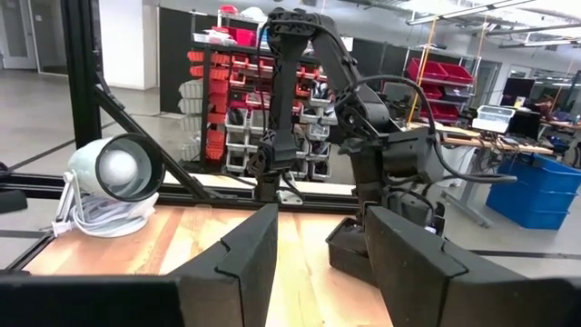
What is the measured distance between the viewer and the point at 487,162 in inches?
112.24

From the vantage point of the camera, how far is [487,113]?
8.084 ft

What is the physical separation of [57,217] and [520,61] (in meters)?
6.135

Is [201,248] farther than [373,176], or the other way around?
[201,248]

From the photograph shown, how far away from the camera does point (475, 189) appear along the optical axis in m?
2.875

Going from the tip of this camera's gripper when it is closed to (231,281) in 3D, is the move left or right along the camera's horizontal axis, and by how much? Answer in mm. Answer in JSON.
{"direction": "left", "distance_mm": 22}

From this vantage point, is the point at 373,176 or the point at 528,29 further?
the point at 528,29

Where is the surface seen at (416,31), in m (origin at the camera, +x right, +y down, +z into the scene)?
(2.053, -2.208, 4.809)

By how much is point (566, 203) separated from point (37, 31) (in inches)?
298.77

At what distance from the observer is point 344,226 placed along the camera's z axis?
0.524m

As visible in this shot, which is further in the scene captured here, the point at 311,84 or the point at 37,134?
the point at 37,134

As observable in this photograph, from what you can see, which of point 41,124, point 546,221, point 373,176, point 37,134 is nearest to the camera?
point 373,176

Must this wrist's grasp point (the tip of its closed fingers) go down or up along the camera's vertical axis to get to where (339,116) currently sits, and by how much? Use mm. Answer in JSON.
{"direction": "up", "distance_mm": 94}

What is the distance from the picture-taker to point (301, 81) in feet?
7.093

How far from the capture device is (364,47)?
4.671 metres

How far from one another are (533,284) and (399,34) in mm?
5531

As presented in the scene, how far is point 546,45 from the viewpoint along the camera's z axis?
4509 millimetres

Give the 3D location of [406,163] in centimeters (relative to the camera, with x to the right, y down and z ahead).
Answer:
(15.7, -0.1, 40.2)

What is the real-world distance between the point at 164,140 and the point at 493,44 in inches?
204.61

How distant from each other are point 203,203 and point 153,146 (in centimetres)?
17.7

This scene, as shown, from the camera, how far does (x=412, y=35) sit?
4.828 metres

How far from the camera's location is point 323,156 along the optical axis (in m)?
2.359

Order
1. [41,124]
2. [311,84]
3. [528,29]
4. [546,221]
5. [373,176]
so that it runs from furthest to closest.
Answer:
[528,29], [41,124], [546,221], [311,84], [373,176]

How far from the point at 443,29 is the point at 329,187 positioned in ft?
16.868

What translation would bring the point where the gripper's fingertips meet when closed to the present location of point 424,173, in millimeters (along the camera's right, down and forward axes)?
(165, -6, 278)

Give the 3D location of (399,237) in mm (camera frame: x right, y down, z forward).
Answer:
(28, 19, 77)

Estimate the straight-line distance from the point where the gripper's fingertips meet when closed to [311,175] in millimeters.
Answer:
2254
